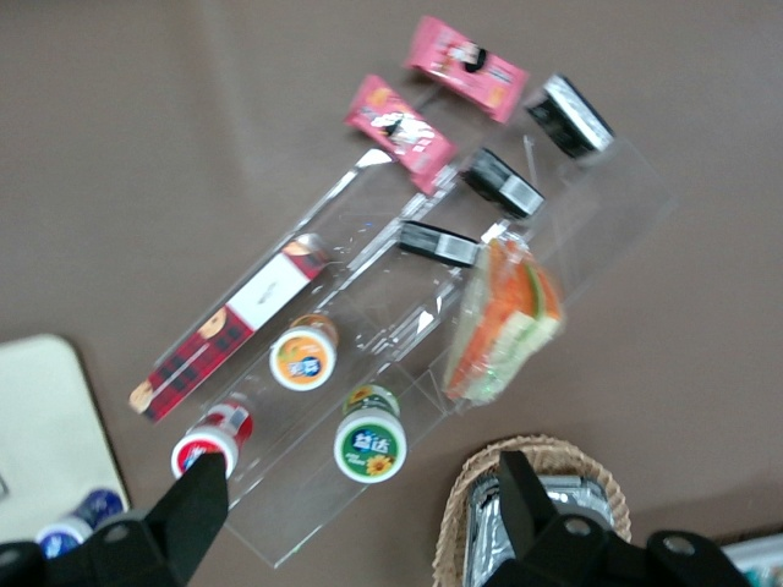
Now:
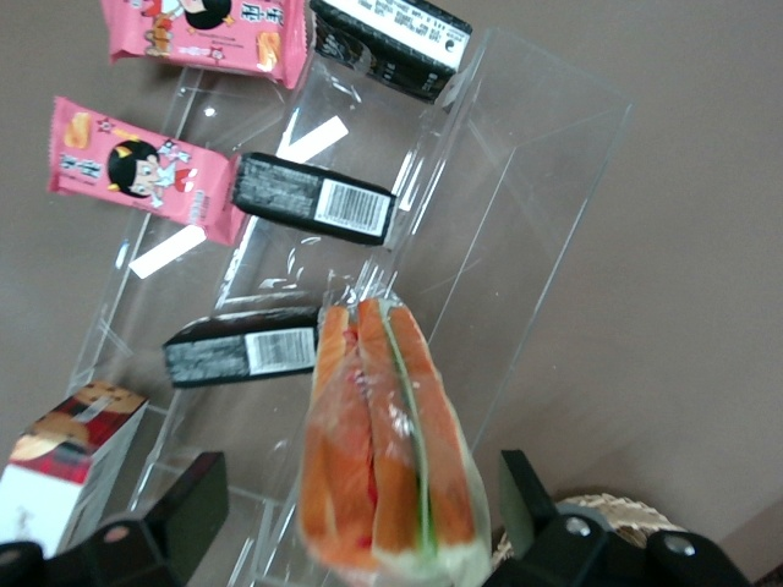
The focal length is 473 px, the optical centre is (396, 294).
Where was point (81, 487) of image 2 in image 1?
[308, 282]
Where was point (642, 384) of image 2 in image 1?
[618, 385]
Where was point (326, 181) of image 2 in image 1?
[514, 176]
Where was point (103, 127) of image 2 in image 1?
[390, 100]
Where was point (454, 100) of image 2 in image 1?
[587, 163]
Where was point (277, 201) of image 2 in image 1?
[489, 176]
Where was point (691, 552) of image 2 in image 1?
on the gripper
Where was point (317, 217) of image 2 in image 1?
[503, 192]
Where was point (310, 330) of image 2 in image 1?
[473, 244]
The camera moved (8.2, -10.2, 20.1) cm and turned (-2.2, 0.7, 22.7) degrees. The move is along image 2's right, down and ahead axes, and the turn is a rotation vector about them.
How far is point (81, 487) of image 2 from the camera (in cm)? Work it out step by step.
In image 1: (308, 282)
Lens distortion: small
With the camera's turn undone = (308, 282) rotated by (2.2, -0.7, -22.7) degrees = (301, 300)
Disparity in x = 301 - 81 = 220 px
Pixels from centre = 301 - 396 = -95 px
Depth = (focal length * move right - pixels from centre * move ahead) / disparity = (473 * 8.2 - (-95) * 20.1) / 220 = (3878.6 - (-1909.5)) / 220 = 5788.1 / 220 = 26.3 cm
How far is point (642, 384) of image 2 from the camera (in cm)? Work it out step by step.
In image 1: (618, 385)
Lens distortion: small
With the camera's turn undone = (618, 385) rotated by (2.2, -0.7, -22.7) degrees = (625, 276)
Disparity in y = 276 - 384 = -108 px
Pixels from centre = 276 - 294 = -18 px
Depth = (focal length * move down - pixels from centre * move ahead) / disparity = (473 * (-10.2) - (-18) * 20.1) / (-108) = (-4824.6 - (-361.8)) / (-108) = -4462.8 / (-108) = 41.3 cm
